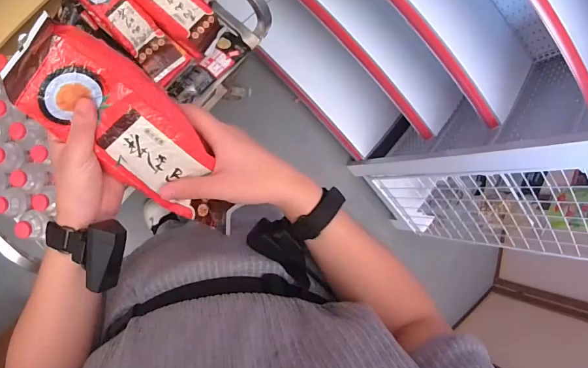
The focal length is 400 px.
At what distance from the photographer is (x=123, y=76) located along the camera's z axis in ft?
1.06

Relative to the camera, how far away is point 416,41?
1.20m

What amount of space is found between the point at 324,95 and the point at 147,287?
1185 millimetres

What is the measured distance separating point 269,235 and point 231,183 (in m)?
0.07

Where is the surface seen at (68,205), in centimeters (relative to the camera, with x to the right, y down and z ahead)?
(-21.6, 2.3, 34.5)

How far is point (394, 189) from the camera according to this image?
152.0 cm

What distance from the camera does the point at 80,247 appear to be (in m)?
0.34

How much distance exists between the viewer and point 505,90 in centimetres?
100.5

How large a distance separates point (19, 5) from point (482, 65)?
1.21 metres

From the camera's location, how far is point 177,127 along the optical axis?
1.214 ft

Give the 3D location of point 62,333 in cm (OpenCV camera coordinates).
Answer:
(-21.8, 15.3, 32.7)

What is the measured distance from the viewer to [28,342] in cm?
31.7

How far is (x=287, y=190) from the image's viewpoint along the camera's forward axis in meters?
0.42

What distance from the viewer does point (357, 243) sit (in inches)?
16.16

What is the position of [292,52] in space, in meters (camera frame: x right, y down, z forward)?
(0.007, -0.475, 1.416)
